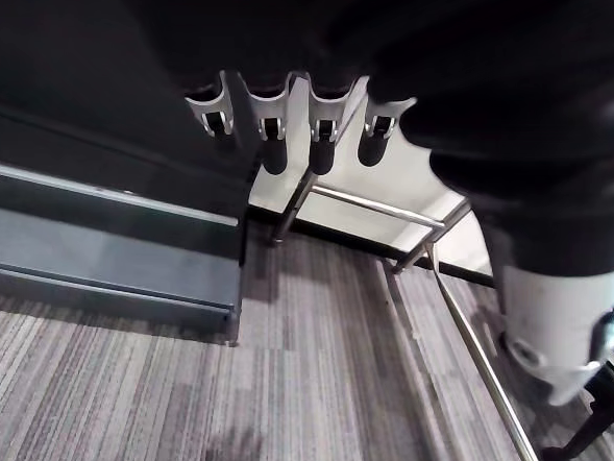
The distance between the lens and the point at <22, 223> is 489 millimeters.
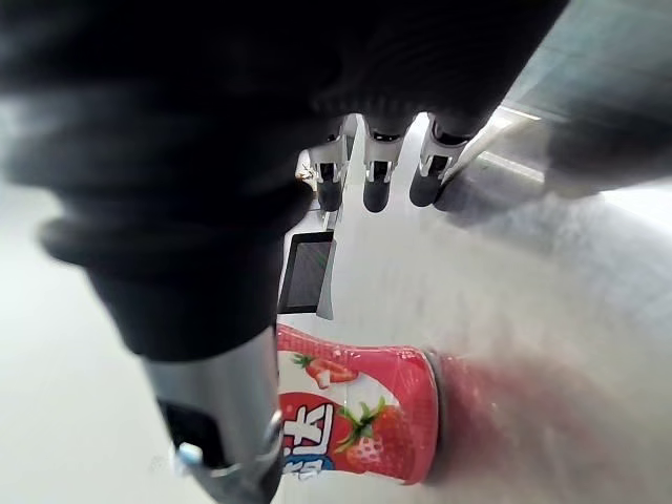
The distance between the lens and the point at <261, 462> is 82 millimeters.
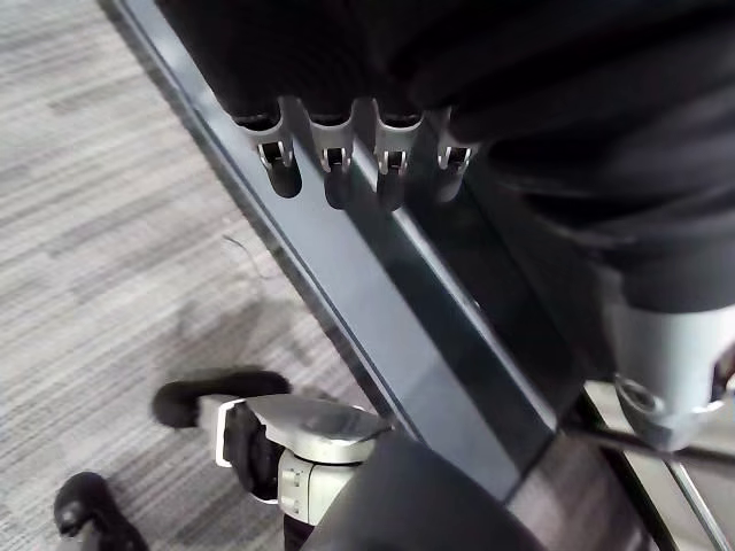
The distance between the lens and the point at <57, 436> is 453 millimeters.
